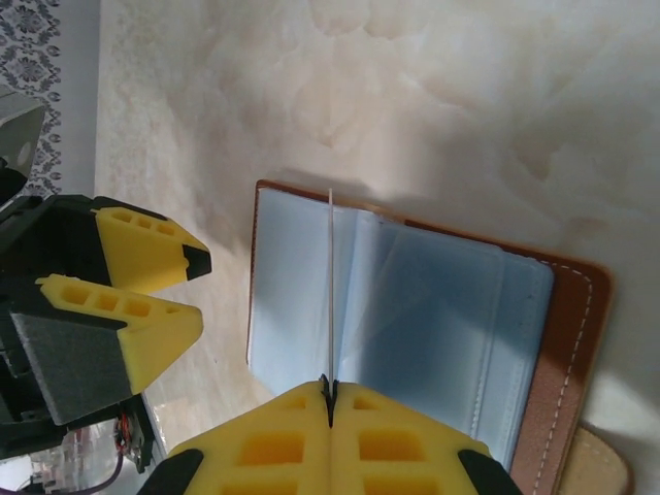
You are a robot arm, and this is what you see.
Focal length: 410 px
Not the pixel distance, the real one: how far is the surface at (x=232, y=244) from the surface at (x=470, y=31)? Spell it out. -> Seventeen centimetres
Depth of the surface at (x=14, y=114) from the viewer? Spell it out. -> Fifteen centimetres
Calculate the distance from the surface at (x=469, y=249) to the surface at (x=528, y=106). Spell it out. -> Four centimetres
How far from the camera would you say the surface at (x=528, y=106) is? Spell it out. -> Ten centimetres
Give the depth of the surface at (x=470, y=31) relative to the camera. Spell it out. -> Eleven centimetres
